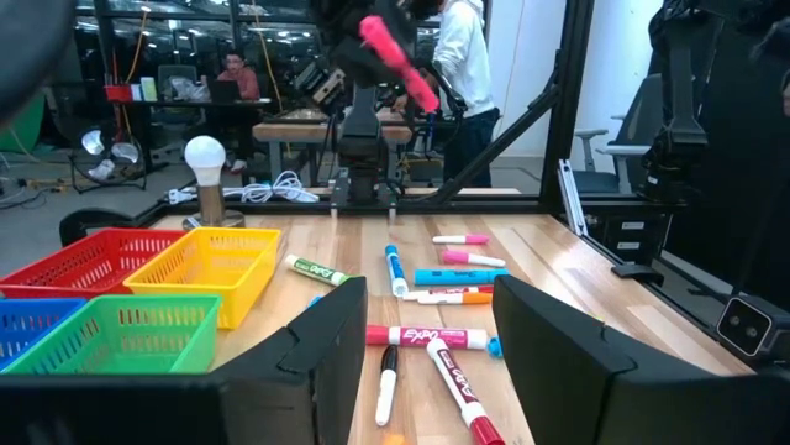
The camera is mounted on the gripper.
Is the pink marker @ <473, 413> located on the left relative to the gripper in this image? no
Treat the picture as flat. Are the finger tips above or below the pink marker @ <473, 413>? The finger tips appear above the pink marker @ <473, 413> in the picture.
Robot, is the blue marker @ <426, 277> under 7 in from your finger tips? no
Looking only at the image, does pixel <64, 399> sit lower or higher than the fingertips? Pixel <64, 399> is lower in the image.
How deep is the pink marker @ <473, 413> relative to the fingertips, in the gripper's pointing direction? Still 5.2 in.
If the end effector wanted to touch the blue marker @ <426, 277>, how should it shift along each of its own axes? The gripper should go 1.0 in right, 6.9 in down and 13.9 in forward.
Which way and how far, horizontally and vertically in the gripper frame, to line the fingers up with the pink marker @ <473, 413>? Move 1.8 in right and 6.8 in down.
